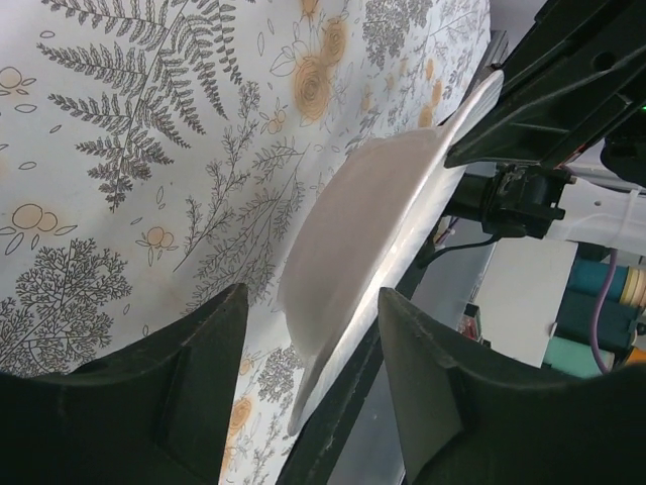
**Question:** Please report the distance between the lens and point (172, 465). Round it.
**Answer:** 8 cm

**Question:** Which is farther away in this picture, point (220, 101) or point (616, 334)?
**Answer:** point (616, 334)

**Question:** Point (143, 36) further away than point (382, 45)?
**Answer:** no

